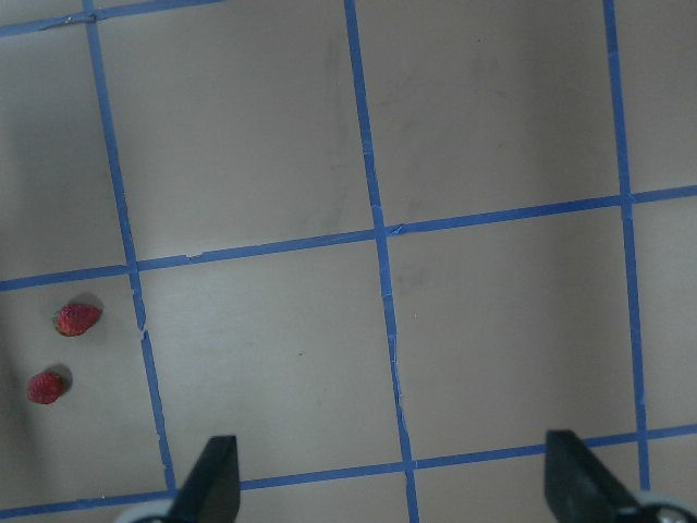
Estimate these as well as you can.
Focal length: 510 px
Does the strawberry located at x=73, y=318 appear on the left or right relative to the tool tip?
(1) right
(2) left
2
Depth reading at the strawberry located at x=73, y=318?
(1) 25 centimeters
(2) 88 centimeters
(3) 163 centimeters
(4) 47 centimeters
4
